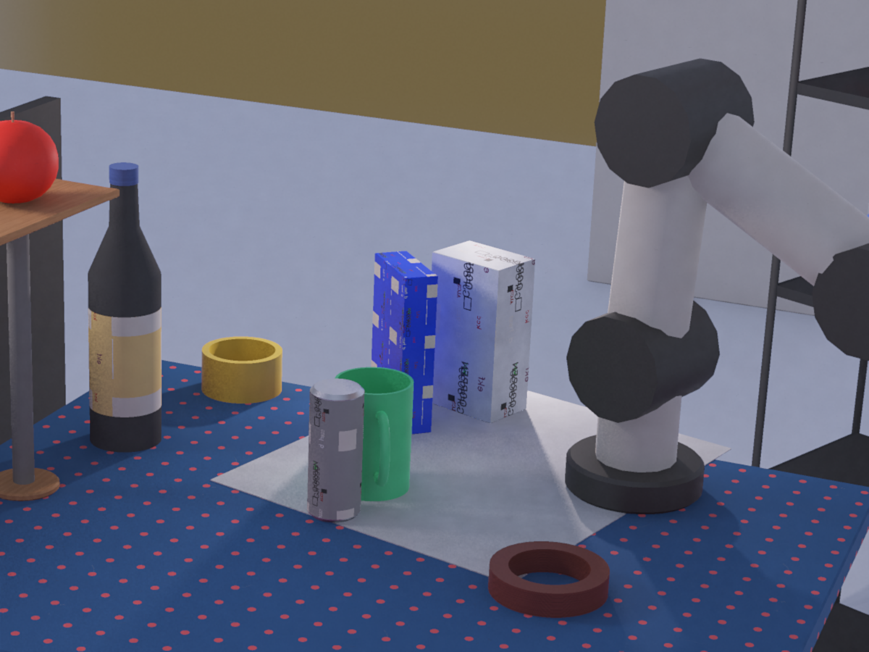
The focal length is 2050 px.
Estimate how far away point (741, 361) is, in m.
4.81
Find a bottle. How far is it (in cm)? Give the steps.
Location: (124, 327)
Edge pixels: (124, 162), (124, 452)
Span in the image = 452 - 162 = 290 px
Real span ~ 30.7 cm
Distance from the camera = focal length * real span / span in the image = 2050 * 30.7 / 290 = 217.0 cm
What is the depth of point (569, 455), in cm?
211.0
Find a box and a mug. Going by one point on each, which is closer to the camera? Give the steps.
Box: at (482, 330), depth ~ 225.3 cm
Mug: at (384, 431), depth ~ 200.6 cm
Depths: 200.6 < 225.3
Answer: mug
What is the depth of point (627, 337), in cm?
201.1
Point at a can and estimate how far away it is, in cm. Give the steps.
Location: (335, 450)
Edge pixels: (333, 522), (337, 379)
Span in the image = sqrt((337 - 333)**2 + (522 - 379)**2) = 143 px
Real span ~ 14.0 cm
Distance from the camera = focal length * real span / span in the image = 2050 * 14.0 / 143 = 200.7 cm
